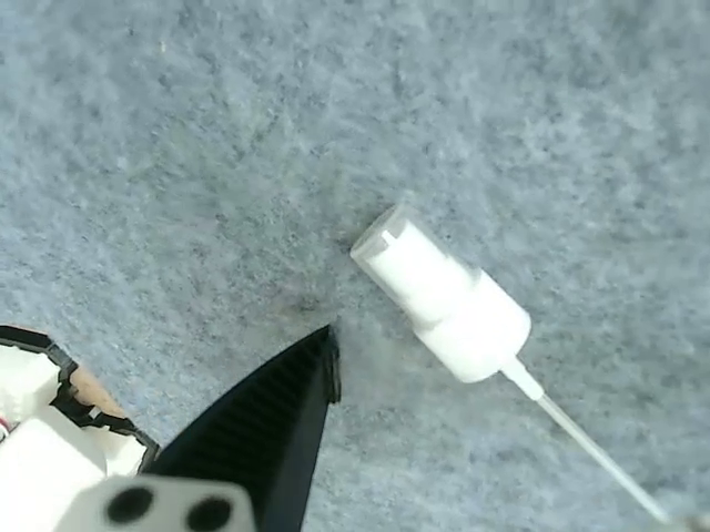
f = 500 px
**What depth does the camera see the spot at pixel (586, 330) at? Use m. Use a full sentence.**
In camera coordinates, the spot at pixel (586, 330) has a depth of 0.127 meters.

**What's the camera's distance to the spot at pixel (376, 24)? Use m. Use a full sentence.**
In camera coordinates, the spot at pixel (376, 24) has a depth of 0.101 meters.

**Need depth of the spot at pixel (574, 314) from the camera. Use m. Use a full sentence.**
The depth of the spot at pixel (574, 314) is 0.126 meters.

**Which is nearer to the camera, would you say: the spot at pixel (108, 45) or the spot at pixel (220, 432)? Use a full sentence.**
Looking at the spot at pixel (108, 45) and the spot at pixel (220, 432), what sits nearer the lens is the spot at pixel (220, 432).

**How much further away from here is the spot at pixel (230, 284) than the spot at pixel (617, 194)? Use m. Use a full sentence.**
Compared with the spot at pixel (617, 194), the spot at pixel (230, 284) is farther from the lens by 0.047 meters.

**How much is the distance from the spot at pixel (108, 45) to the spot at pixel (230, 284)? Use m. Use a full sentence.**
The real-world distance between the spot at pixel (108, 45) and the spot at pixel (230, 284) is approximately 0.070 meters.

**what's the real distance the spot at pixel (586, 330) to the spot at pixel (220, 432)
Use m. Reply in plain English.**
Straight-line distance, the spot at pixel (586, 330) to the spot at pixel (220, 432): 0.091 meters.

